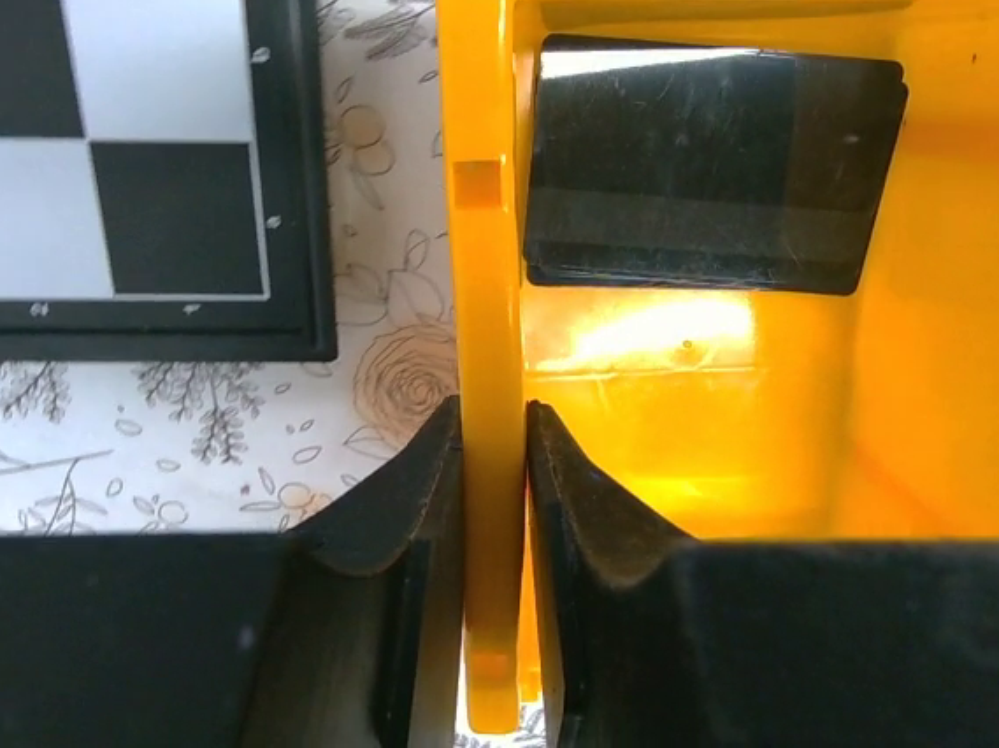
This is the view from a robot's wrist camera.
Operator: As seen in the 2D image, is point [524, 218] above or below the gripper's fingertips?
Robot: above
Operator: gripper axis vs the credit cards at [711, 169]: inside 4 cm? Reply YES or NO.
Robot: NO
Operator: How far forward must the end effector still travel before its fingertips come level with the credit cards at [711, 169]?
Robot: 2.0 in
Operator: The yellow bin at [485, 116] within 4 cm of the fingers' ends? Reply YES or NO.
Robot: NO
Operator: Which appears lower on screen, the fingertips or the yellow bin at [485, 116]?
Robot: the fingertips
